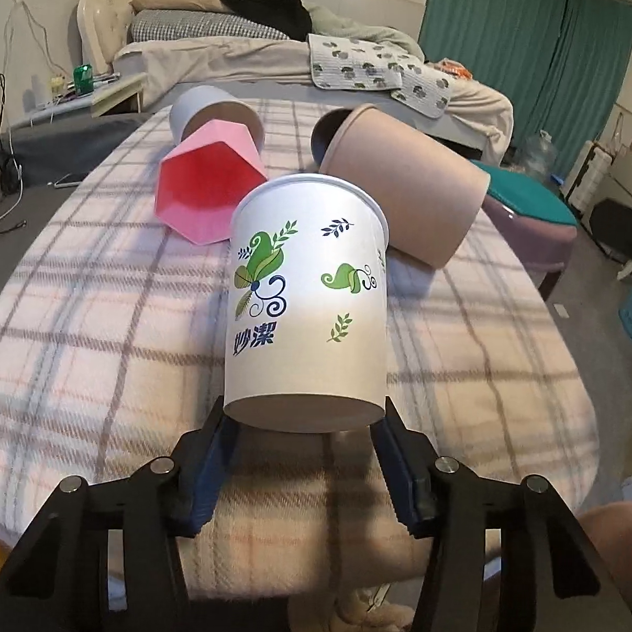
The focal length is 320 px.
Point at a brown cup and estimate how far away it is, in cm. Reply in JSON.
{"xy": [429, 191], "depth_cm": 15.3}
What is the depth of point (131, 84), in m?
0.838
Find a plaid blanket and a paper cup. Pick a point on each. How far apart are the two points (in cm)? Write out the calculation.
Plaid blanket: pixel (98, 359), depth ≈ 13.1 cm
Paper cup: pixel (307, 288), depth ≈ 9.2 cm
Gap across the image ≈ 10.2 cm
Depth gap = 13.1 - 9.2 = 3.9 cm
Distance = √(gap across the image² + depth gap²) = √(10.2² + 3.9²) = 10.9 cm
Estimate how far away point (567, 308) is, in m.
1.041
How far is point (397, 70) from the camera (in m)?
1.041
